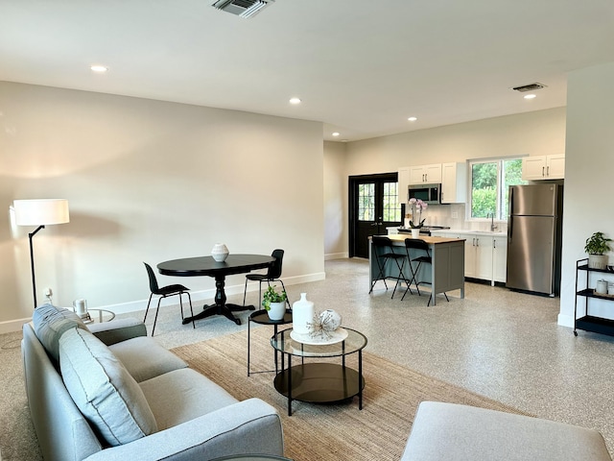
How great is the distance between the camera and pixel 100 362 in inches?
63.5

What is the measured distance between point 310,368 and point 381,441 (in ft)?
3.09

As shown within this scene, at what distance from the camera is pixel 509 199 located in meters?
6.13

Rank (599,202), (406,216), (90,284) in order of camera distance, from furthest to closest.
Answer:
(406,216) → (90,284) → (599,202)

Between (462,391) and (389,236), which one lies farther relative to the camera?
(389,236)

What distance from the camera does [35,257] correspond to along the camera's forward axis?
4727 mm

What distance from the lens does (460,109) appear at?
6125 mm

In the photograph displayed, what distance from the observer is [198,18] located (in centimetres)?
303

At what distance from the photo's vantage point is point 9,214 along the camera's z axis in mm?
4559

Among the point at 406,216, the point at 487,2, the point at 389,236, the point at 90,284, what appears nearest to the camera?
the point at 487,2

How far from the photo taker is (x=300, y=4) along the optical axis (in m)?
2.81

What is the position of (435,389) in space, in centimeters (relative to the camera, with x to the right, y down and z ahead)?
(95, 118, 301)

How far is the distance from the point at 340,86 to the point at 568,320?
370cm

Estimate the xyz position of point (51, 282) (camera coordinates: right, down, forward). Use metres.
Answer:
(-3.04, 0.62, 4.83)

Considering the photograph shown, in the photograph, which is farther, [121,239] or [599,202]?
[121,239]

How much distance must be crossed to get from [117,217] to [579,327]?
5457 mm

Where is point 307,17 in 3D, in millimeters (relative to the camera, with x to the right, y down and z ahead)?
(4, -1576, 3016)

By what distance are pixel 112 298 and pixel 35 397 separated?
10.5 feet

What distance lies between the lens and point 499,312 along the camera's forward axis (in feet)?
16.7

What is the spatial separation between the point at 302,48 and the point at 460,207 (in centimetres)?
493

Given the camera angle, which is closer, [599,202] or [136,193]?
[599,202]

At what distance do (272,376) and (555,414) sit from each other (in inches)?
78.7

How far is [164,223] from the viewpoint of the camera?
5.59m
